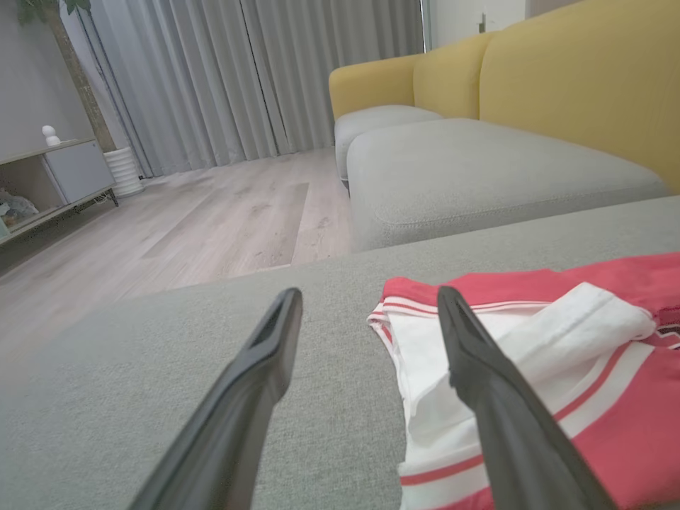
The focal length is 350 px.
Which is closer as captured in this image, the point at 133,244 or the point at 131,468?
the point at 131,468

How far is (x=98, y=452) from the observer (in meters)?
0.215

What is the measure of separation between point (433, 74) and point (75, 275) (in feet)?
6.800

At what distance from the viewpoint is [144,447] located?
0.210 m

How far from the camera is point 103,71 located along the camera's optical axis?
3.218m

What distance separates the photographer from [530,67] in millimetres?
1038

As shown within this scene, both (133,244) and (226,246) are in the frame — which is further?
(133,244)

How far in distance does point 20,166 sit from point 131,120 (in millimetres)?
1517

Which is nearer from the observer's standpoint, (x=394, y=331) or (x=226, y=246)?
(x=394, y=331)

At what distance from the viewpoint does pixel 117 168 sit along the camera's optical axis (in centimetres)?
279.7

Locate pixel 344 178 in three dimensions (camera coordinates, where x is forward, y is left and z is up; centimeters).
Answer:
(181.4, -2.7, 39.8)

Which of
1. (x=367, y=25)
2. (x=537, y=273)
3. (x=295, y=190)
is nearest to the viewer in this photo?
(x=537, y=273)

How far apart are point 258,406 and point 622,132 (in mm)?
929

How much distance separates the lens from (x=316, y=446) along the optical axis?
18.4 centimetres

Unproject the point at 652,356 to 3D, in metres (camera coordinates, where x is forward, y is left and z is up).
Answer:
(0.162, -0.163, -0.053)

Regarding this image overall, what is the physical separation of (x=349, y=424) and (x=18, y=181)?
8.995ft

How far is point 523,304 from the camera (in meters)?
0.214

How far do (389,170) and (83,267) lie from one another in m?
1.541

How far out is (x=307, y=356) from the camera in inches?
9.80

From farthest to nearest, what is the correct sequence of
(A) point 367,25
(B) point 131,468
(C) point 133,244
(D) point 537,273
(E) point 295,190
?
(A) point 367,25 → (E) point 295,190 → (C) point 133,244 → (D) point 537,273 → (B) point 131,468

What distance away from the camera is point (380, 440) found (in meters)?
0.179

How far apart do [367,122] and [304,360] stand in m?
1.795

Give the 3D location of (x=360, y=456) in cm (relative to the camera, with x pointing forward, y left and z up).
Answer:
(17.4, -1.0, -10.5)
